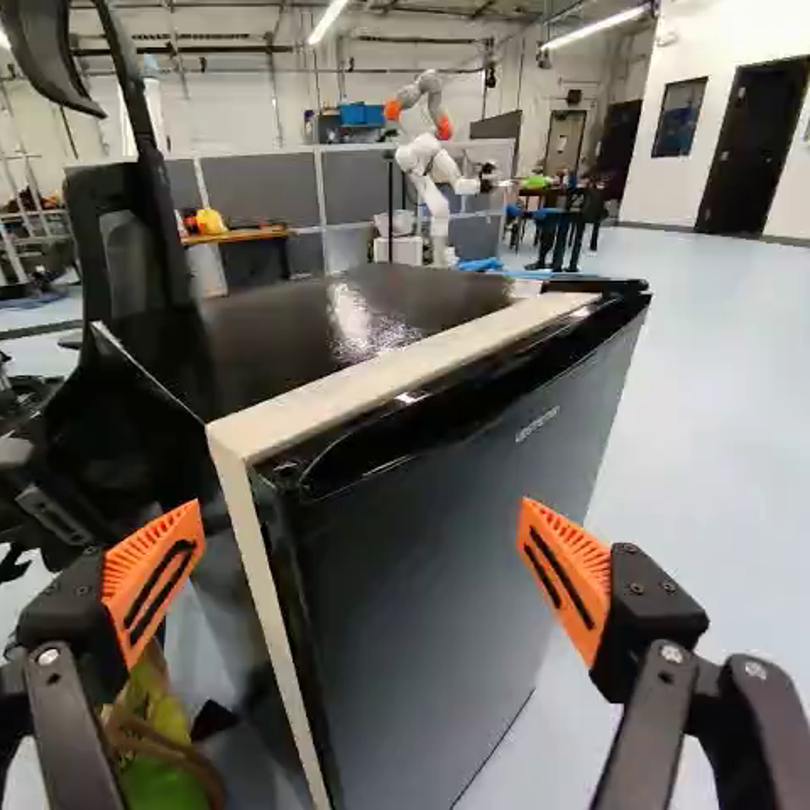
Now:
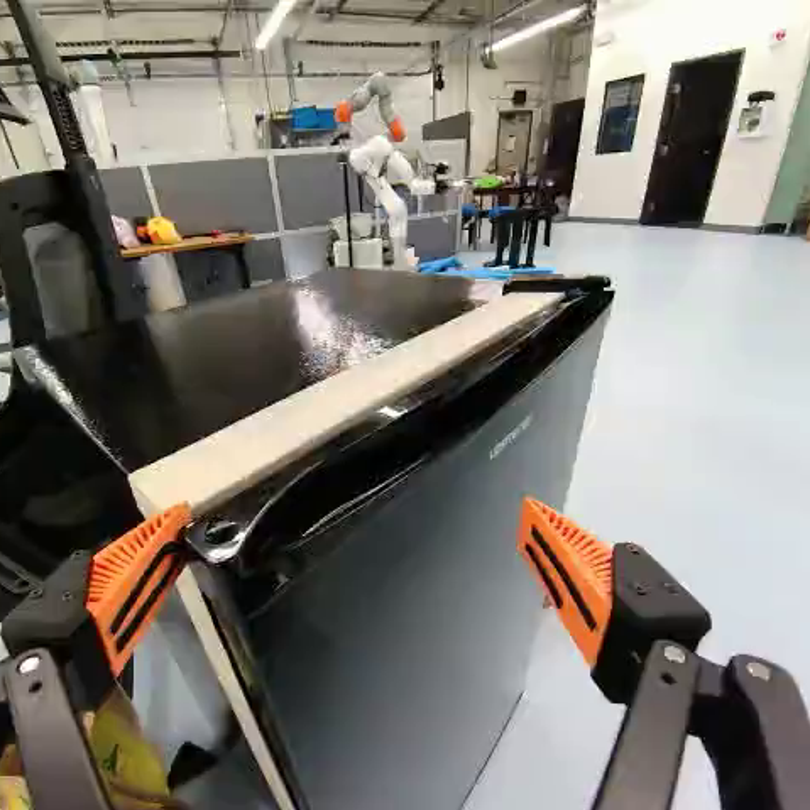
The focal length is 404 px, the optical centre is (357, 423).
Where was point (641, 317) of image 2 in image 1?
[685, 324]
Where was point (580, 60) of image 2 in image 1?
[641, 60]
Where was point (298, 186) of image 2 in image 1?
[342, 182]
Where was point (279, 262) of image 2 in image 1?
[320, 256]
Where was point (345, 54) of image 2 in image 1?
[397, 51]
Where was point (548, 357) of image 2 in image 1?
[579, 354]
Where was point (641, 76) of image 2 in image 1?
[704, 79]
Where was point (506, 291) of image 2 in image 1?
[543, 290]
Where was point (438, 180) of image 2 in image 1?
[484, 179]
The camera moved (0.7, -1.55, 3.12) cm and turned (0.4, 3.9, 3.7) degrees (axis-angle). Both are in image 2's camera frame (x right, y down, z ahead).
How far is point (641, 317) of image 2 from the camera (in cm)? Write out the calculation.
In image 1: (685, 324)
Lens distortion: small
Corrected for the turn = (685, 324) rotated by (-0.4, -3.9, -3.7) degrees = (635, 313)
Shift in x = 635 - 641 = -6 px, too small to triangulate
Depth ~ 264.4 cm
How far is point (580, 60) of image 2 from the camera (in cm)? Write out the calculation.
In image 1: (641, 60)
Lens distortion: too large to triangulate
Depth ~ 615.1 cm
